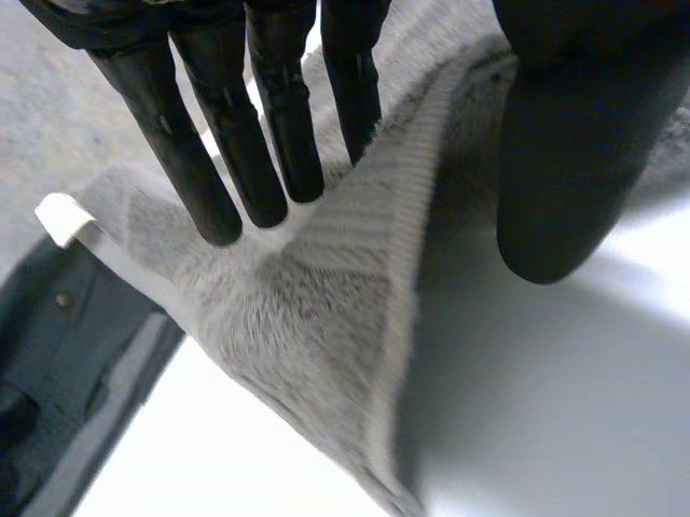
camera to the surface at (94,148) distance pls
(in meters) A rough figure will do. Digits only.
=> 0.59
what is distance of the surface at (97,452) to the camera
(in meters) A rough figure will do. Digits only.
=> 0.23
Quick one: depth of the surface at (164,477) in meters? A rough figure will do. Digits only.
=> 0.19
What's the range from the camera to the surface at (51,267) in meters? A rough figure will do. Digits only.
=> 0.35
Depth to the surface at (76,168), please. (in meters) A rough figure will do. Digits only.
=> 0.59
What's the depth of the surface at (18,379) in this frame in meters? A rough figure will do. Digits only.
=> 0.34
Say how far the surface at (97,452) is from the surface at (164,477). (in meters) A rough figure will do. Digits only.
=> 0.07
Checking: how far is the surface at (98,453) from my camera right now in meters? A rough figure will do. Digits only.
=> 0.23
